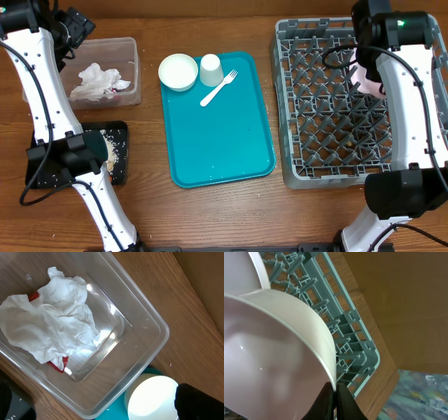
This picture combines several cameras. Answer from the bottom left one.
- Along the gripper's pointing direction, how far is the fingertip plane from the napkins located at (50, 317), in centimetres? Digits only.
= 18.4
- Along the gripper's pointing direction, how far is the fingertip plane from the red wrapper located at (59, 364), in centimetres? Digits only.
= 15.2
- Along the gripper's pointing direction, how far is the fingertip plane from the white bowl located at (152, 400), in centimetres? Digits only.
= 19.3
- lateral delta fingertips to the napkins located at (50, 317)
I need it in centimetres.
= left: 6.8
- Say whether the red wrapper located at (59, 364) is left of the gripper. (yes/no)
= Yes.
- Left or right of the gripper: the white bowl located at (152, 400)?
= right
